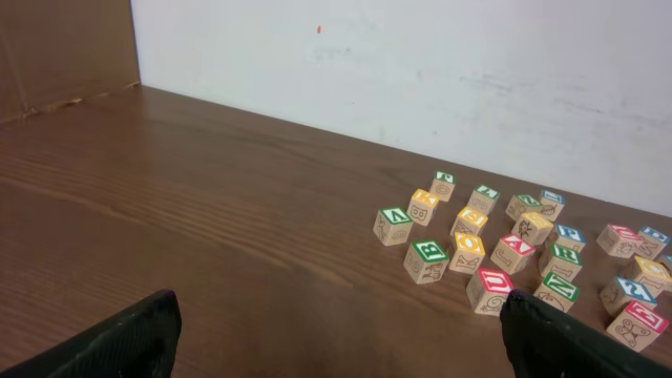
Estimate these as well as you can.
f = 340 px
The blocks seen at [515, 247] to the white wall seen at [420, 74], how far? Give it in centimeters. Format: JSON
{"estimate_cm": 31.7}
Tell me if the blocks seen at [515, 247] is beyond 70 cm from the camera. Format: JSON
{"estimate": false}
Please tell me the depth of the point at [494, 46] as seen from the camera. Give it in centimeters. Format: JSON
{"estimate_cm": 51.1}
